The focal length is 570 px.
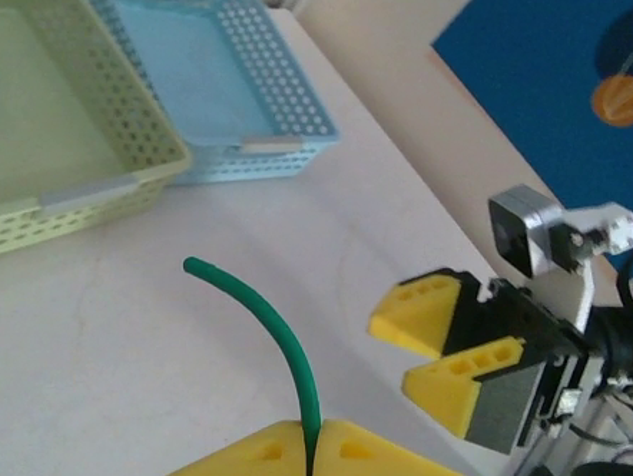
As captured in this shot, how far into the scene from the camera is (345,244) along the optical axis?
66.2 centimetres

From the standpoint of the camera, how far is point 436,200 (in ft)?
2.715

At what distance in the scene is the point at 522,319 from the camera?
32.5 cm

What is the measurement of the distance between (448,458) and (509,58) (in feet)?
1.657

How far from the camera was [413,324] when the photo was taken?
356 millimetres

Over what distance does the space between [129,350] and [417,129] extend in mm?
568

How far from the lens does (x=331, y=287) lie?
61.1 centimetres

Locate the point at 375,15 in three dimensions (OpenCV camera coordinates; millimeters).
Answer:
(89, -334, 847)

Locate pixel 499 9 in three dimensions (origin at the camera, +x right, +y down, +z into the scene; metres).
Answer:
(0.237, -0.297, 0.737)

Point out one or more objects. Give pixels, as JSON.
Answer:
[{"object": "green cable", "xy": [275, 331]}]

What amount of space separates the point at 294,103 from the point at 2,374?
42.7 centimetres

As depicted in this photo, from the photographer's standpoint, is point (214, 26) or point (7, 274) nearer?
point (7, 274)

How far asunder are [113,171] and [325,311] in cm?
25.2

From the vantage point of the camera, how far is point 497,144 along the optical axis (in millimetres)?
786

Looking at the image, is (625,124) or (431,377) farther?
(625,124)

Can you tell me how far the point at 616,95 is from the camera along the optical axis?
2.228 ft

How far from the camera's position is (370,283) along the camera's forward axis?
2.125 ft

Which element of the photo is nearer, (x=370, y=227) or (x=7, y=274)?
(x=7, y=274)
